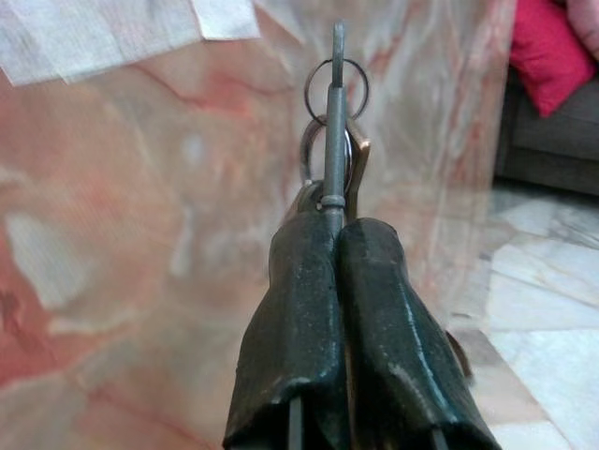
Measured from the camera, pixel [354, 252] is 76 mm away.
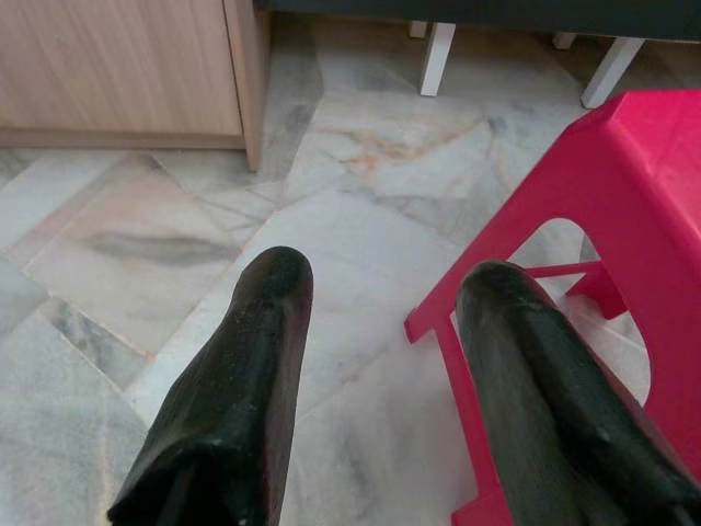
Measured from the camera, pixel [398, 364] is 675 mm away.
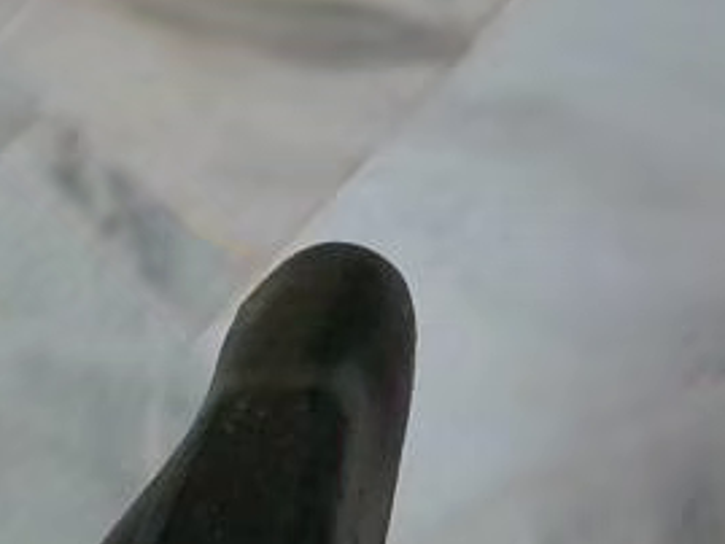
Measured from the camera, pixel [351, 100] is 771 mm away.
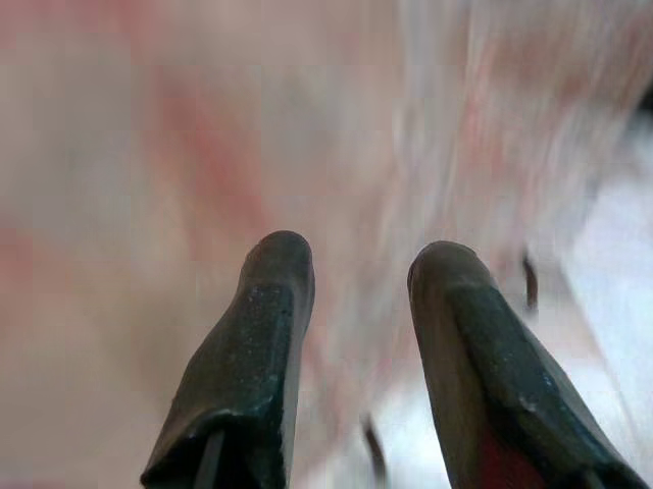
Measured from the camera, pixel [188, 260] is 149 mm away.
